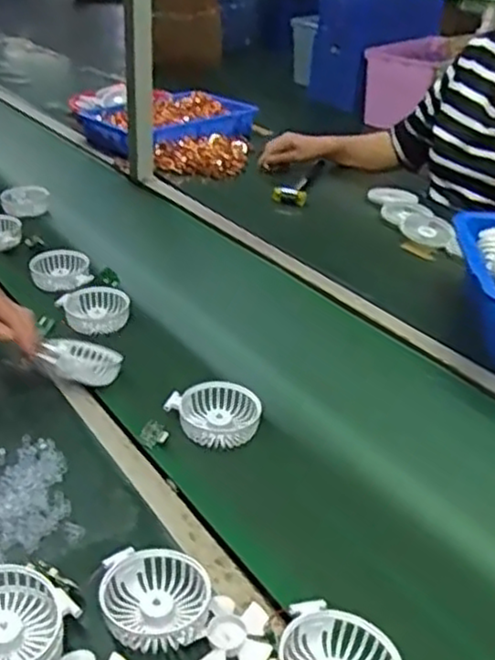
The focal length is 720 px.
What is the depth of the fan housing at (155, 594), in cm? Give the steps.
Edge pixels: (98, 601), (212, 601)
Physical size ≈ 9.4 cm
Size in the image = 212 - 98 = 114 px
Depth = focal length * physical size / size in the image = 720 * 9.4 / 114 = 59.4 cm
